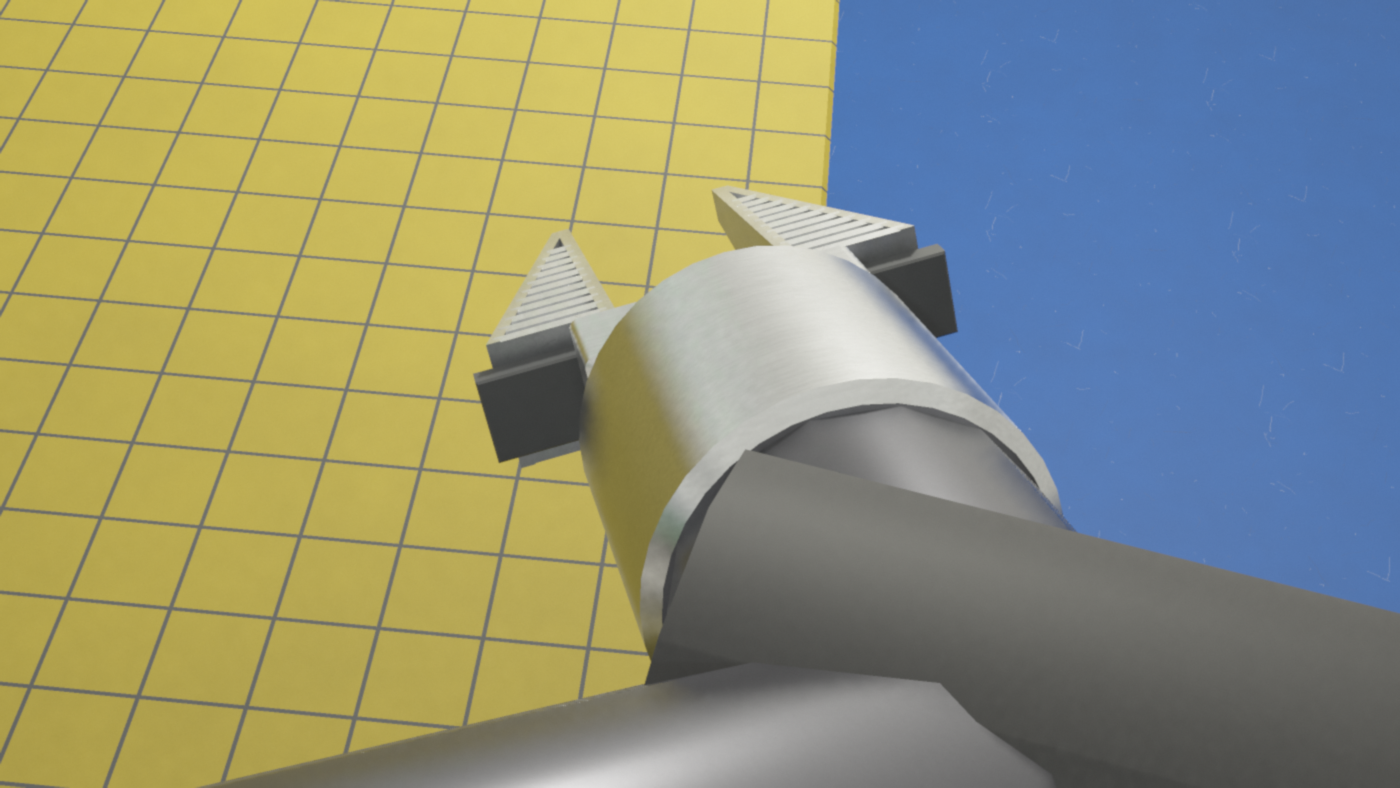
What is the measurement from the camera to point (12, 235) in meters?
0.58

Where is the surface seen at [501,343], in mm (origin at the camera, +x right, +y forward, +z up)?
(-42, 374, 11)

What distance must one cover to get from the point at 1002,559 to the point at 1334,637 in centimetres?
3.8

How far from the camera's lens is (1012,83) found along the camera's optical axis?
184.1 centimetres

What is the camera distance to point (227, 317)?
0.55 meters

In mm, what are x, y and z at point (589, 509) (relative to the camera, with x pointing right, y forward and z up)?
(-32, 505, -33)

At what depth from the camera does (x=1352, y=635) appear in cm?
20.3

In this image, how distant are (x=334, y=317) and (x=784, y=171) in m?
0.16

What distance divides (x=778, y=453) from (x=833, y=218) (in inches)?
5.87

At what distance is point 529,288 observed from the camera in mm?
411

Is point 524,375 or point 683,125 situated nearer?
point 524,375

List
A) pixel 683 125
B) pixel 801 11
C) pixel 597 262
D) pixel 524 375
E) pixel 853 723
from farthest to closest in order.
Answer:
pixel 801 11
pixel 683 125
pixel 597 262
pixel 524 375
pixel 853 723

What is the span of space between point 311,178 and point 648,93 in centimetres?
12.5

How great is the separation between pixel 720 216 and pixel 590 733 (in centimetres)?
30.5

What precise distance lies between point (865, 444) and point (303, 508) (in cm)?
27.6

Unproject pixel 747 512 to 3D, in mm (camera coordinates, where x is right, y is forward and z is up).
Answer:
(6, 208, -14)

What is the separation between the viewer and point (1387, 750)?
18.8 centimetres

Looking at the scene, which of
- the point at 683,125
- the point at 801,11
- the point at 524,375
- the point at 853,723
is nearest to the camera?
the point at 853,723

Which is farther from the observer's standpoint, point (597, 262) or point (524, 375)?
point (597, 262)

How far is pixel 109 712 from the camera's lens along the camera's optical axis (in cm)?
45.4

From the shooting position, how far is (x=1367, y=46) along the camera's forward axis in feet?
6.26

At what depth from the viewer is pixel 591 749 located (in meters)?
0.17
